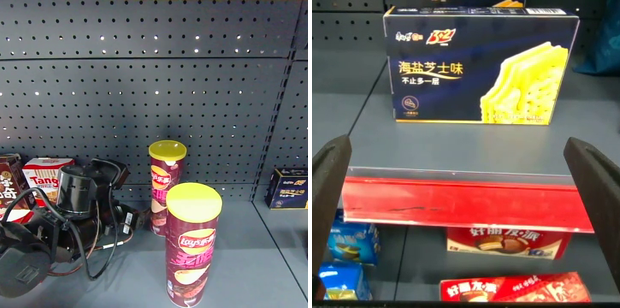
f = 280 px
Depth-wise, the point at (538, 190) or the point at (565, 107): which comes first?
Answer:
the point at (538, 190)
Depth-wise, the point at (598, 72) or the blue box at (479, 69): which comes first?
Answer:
the blue box at (479, 69)
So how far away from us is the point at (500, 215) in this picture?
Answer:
approx. 251 millimeters
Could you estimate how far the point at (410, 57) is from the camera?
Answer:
approx. 257 millimeters
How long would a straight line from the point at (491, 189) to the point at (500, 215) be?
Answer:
approx. 28 millimeters
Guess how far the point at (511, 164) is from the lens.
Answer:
approx. 252 millimeters
